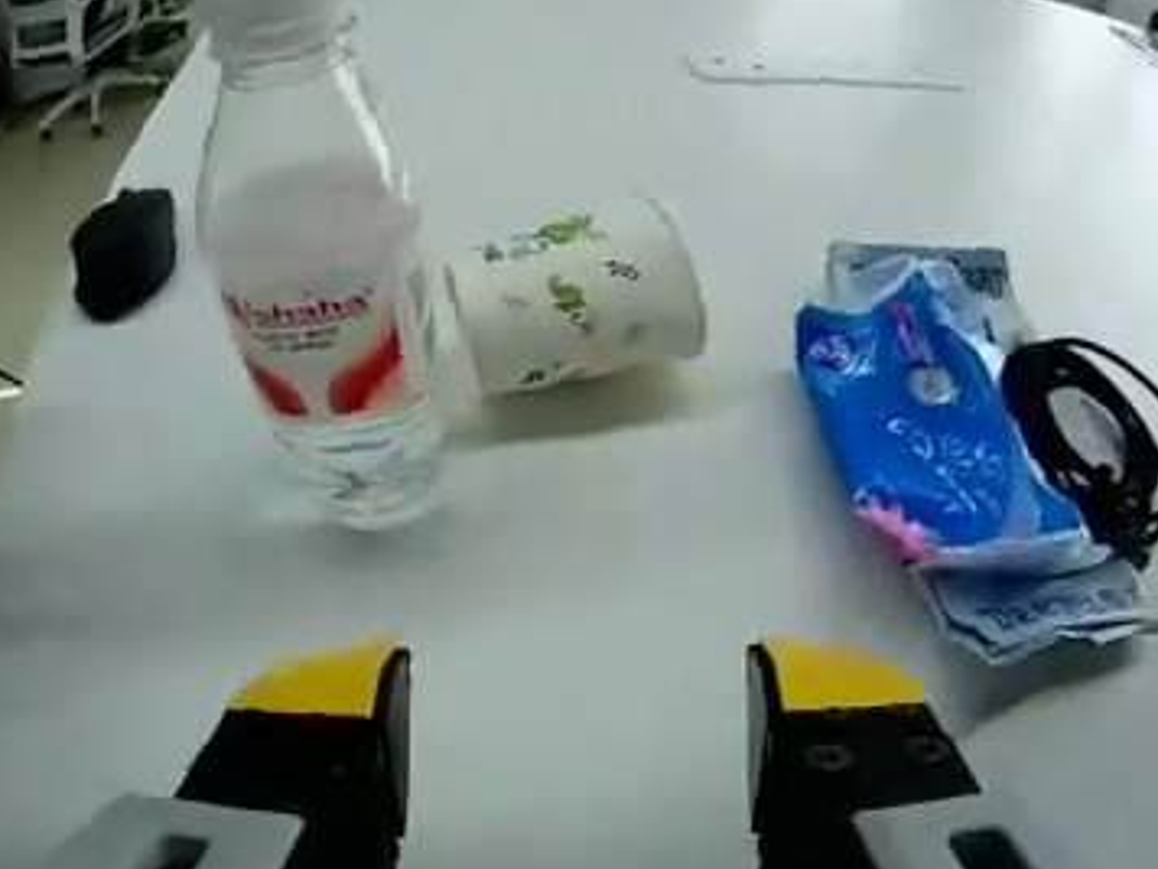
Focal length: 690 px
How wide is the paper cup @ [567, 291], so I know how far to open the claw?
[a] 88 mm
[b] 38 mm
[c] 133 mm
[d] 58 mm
[d] 58 mm
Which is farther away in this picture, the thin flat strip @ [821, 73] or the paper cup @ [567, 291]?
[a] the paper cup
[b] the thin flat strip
[b] the thin flat strip
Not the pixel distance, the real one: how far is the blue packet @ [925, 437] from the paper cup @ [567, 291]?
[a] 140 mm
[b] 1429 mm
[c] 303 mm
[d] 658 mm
[a] 140 mm
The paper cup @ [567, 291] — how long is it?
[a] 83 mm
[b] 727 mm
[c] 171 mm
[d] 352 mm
[a] 83 mm
